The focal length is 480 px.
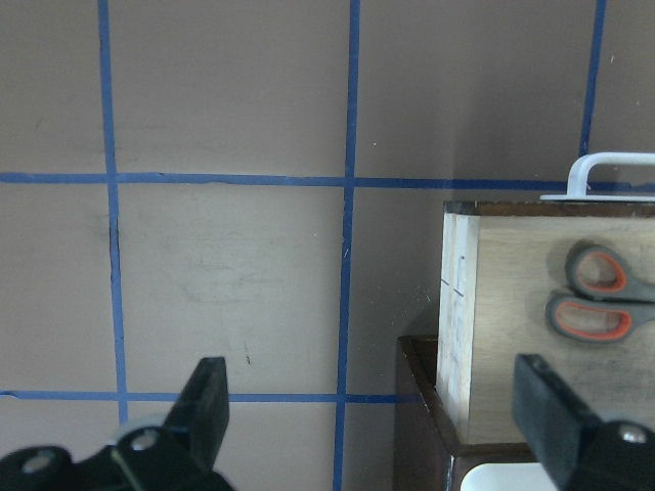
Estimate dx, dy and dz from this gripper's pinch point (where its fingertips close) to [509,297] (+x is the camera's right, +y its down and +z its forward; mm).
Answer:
(128, 4, 225)

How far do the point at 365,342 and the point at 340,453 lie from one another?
0.134 metres

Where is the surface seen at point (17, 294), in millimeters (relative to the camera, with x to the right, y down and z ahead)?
(-328, 51, 491)

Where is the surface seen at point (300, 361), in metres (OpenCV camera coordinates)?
(-0.038, 0.126, 0.514)

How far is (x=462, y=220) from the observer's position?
1.111 ft

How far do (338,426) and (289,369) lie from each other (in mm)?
86

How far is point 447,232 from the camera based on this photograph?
37.9cm

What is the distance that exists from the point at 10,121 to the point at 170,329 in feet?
0.841

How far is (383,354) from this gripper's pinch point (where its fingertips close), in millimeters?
368

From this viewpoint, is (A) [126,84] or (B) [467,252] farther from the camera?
(A) [126,84]

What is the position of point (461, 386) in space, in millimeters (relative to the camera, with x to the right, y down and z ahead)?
(89, 101, 340)

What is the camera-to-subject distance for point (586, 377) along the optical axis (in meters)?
0.391

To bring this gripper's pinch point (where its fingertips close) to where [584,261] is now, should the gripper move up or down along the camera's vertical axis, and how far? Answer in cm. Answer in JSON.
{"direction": "up", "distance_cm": 2.5}

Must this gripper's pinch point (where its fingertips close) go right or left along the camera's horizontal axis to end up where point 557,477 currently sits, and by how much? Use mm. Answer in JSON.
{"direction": "right", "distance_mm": 24}

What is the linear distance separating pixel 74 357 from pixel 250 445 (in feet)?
0.691

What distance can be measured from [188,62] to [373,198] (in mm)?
222

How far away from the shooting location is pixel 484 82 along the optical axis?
1.545 ft

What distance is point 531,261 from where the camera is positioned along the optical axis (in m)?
0.381

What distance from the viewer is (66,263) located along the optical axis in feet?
1.600

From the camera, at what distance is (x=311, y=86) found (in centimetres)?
46.6

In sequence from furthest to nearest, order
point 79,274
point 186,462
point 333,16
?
point 79,274 > point 333,16 > point 186,462

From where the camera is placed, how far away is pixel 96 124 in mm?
465

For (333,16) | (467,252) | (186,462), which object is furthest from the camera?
(333,16)

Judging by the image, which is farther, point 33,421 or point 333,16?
point 33,421

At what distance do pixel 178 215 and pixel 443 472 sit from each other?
0.336 meters

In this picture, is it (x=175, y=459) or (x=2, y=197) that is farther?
(x=2, y=197)

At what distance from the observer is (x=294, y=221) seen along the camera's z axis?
1.602 feet
